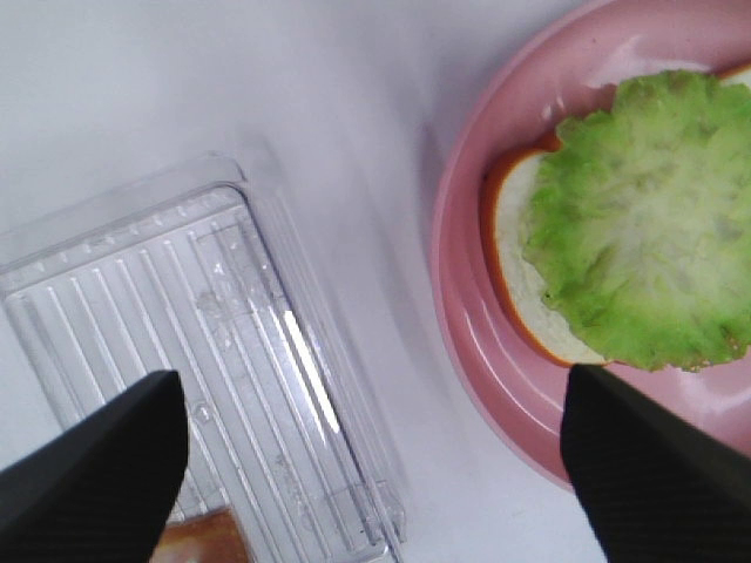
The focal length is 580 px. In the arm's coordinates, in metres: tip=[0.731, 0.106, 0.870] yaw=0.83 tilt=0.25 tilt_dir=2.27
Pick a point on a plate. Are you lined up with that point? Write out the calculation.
Plate: at (468, 294)
Spot straight below the gripper: (356, 291)
Offset right in the image ≈ 0.047 m
Offset up in the image ≈ 0.002 m
Image right, in the arm's axes = (cos(yaw), sin(yaw)) = (cos(0.83), sin(0.83)) = (0.675, 0.738)
Image up, in the arm's axes = (-sin(yaw), cos(yaw)) = (-0.738, 0.675)
Move = offset right · image right + offset up · image up = 0.047 · (0.675, 0.738) + 0.002 · (-0.738, 0.675) = (0.030, 0.036) m
Goal = tip + move = (0.731, 0.106) + (0.030, 0.036) = (0.761, 0.142) m
Distance to move = √(0.030² + 0.036²) = 0.047 m
Lined up (within 0.02 m)? 0.047 ≥ 0.02, so no
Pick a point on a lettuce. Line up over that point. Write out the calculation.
Lettuce: at (638, 246)
Spot straight below the gripper: (356, 291)
Offset right in the image ≈ 0.109 m
Offset up in the image ≈ 0.026 m
Image right, in the arm's axes = (cos(yaw), sin(yaw)) = (cos(0.83), sin(0.83)) = (0.675, 0.738)
Image up, in the arm's axes = (-sin(yaw), cos(yaw)) = (-0.738, 0.675)
Move = offset right · image right + offset up · image up = 0.109 · (0.675, 0.738) + 0.026 · (-0.738, 0.675) = (0.054, 0.098) m
Goal = tip + move = (0.731, 0.106) + (0.054, 0.098) = (0.785, 0.204) m
Distance to move = √(0.054² + 0.098²) = 0.112 m
Lined up already (within 0.02 m)? 0.112 ≥ 0.02, so no
